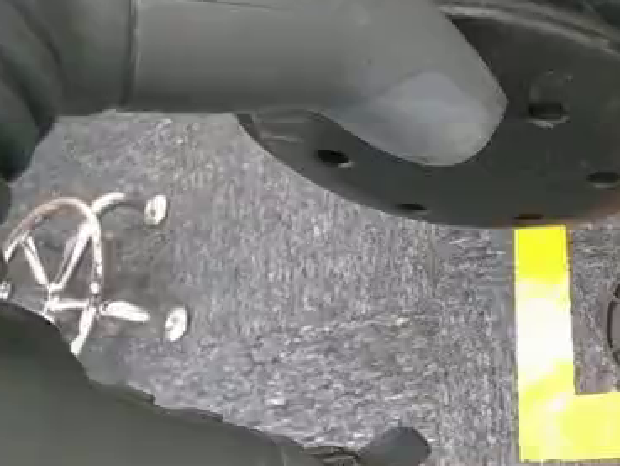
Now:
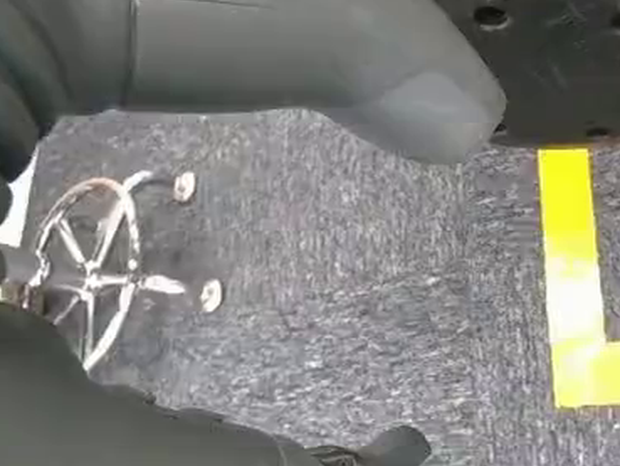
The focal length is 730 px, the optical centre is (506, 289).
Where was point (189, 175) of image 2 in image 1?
[160, 199]
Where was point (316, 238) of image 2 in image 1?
[285, 269]
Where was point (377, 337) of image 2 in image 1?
[341, 376]
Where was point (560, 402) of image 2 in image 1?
[525, 456]
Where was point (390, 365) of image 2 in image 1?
[353, 407]
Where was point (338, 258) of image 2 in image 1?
[306, 292]
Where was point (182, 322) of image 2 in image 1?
[144, 350]
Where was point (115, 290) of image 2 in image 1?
[75, 314]
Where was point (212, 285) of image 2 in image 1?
[177, 312]
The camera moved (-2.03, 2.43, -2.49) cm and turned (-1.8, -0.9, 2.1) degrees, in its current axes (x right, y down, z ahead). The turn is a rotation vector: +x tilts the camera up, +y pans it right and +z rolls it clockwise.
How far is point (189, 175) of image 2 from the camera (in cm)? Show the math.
Match in image 1: (160, 199)
Lens distortion: small
Without the rotation = (160, 199) rotated by (1.8, 0.9, -2.1) degrees = (169, 189)
Shift in x = 169 - 189 = -20 px
Pixels from centre = 169 - 506 = -337 px
Depth = (focal length * move right - pixels from centre * move ahead) / shift = (730 * (-2.03) - (-337) * (-2.49)) / (-20) = (-1481.9 - 839.13) / (-20) = -2321.03 / (-20) = 116.1 cm
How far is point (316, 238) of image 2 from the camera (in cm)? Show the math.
Match in image 1: (285, 269)
Lens distortion: small
Without the rotation = (285, 269) rotated by (1.8, 0.9, -2.1) degrees = (296, 254)
Shift in x = 296 - 316 = -20 px
Pixels from centre = 296 - 506 = -210 px
Depth = (focal length * move right - pixels from centre * move ahead) / shift = (730 * (-2.03) - (-210) * (-2.49)) / (-20) = (-1481.9 - 522.9) / (-20) = -2004.8 / (-20) = 100.2 cm
